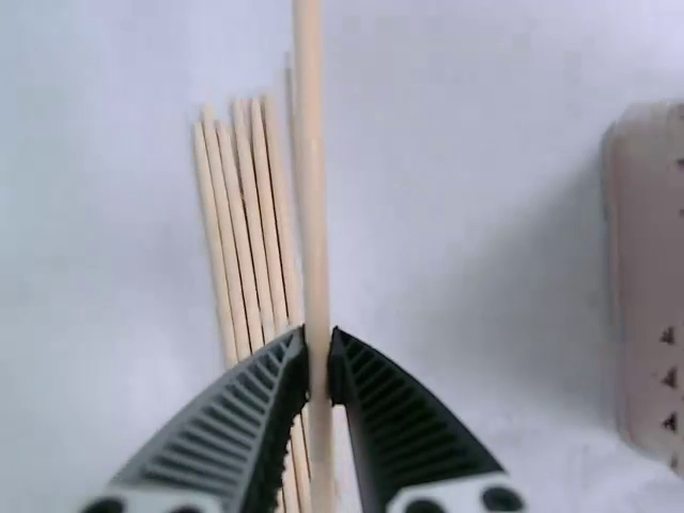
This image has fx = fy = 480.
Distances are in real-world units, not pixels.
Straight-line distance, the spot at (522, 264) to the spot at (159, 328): 0.170 m.
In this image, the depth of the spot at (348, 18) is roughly 0.210 m.
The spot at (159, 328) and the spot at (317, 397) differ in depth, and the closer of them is the spot at (317, 397).
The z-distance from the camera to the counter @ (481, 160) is 0.213 m.
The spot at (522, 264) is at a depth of 0.216 m.
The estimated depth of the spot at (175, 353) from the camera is 0.232 m.
